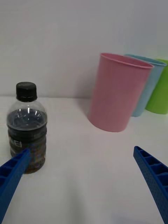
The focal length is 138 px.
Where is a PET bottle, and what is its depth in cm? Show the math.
Pixel: (27, 128)
Edges: (7, 127), (46, 127)
Apparent size = 46 - 7 = 39 px
Physical size ≈ 6.4 cm
Distance = focal length × physical size / apparent size = 138 × 6.4 / 39 = 22.6 cm
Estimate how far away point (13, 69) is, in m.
0.498
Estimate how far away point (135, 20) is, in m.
0.539
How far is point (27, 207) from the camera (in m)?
0.227
